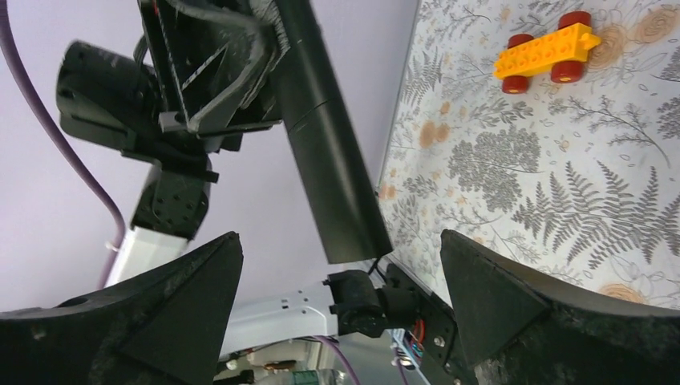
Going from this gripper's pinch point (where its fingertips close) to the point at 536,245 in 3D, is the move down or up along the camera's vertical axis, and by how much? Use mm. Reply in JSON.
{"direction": "down", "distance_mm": 35}

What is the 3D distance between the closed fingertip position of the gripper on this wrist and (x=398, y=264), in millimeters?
495

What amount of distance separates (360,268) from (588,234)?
49.0 cm

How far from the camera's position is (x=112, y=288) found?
0.289ft

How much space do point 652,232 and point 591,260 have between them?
5.4 centimetres

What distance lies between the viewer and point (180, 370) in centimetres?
9.3

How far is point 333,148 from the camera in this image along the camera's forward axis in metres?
0.132

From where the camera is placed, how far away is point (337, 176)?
5.20 inches

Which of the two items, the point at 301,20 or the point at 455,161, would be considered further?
the point at 455,161

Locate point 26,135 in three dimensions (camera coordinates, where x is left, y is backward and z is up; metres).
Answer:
(0.539, -0.583, 0.104)

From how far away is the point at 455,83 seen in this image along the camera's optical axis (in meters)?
0.523

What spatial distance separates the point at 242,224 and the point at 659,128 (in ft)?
2.218

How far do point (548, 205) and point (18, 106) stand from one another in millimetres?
798

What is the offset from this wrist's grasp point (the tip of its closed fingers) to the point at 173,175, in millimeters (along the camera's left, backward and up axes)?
(147, -151, 37)

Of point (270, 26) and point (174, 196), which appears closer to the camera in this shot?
point (270, 26)

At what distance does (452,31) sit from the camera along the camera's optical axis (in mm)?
545

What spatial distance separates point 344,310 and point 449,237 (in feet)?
1.179

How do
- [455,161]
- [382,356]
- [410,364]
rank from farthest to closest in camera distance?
[382,356], [410,364], [455,161]

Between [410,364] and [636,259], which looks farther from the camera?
[410,364]

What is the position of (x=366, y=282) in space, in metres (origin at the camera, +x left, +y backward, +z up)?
(-0.034, -0.513, -0.127)

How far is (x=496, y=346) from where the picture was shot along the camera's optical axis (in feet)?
0.314

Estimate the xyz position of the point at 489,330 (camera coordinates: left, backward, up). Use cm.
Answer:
(-4.3, -10.0, -3.9)

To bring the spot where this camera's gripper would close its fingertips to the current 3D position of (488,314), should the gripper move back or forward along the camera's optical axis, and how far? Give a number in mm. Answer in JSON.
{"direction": "back", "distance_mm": 49}

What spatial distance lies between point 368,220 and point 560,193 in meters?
0.303

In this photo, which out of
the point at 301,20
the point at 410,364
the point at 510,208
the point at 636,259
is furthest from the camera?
the point at 410,364

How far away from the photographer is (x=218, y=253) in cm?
12.1

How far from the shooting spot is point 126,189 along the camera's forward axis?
64.5cm
